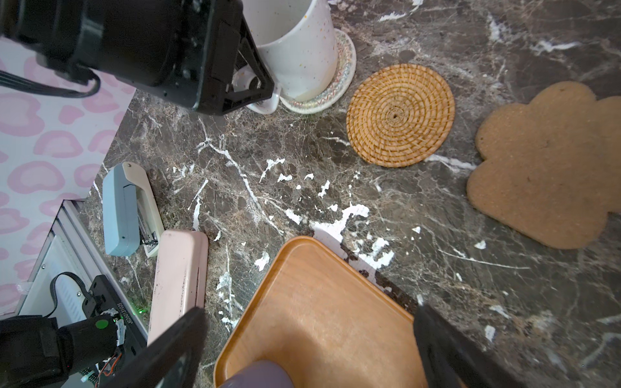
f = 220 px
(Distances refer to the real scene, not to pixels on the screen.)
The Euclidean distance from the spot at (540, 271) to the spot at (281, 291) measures 9.5 in.
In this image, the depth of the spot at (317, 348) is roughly 9.2 in.
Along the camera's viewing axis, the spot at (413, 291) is 8.3 in out.
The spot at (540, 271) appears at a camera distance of 7.0 in.
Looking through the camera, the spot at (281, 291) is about 10.1 in away.
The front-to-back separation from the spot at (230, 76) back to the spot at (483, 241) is 2.3 in.
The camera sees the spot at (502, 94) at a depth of 7.9 in.
